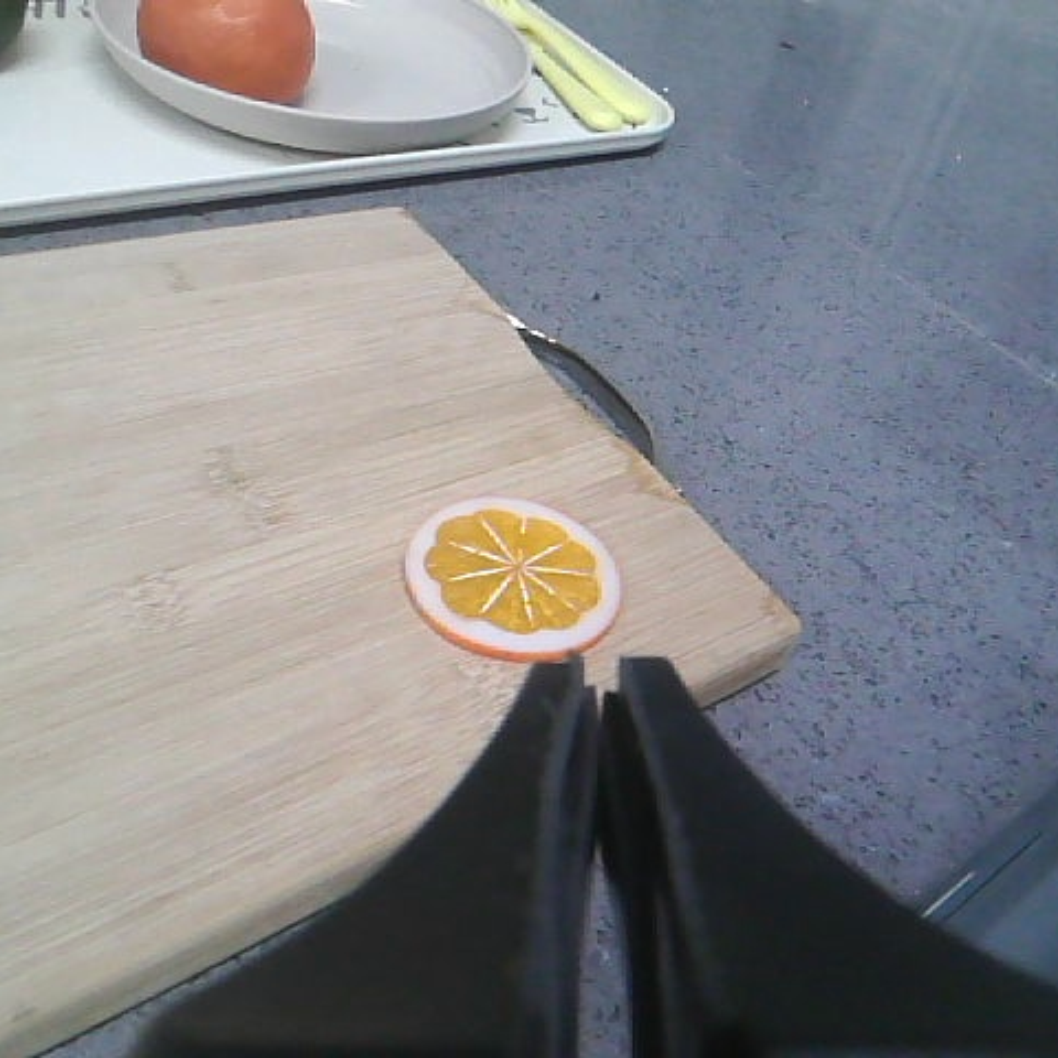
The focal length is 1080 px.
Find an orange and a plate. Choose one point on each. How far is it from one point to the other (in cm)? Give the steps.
Orange: pixel (236, 45), depth ≈ 43.9 cm
Plate: pixel (413, 76), depth ≈ 55.4 cm
Offset across the image ≈ 6.0 cm
Depth offset = 55.4 - 43.9 = 11.5 cm
Distance = √(offset across the image² + depth offset²) = √(6.0² + 11.5²) = 13.0 cm
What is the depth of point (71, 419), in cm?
30.7
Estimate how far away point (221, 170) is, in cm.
44.2
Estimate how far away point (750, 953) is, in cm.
6.6
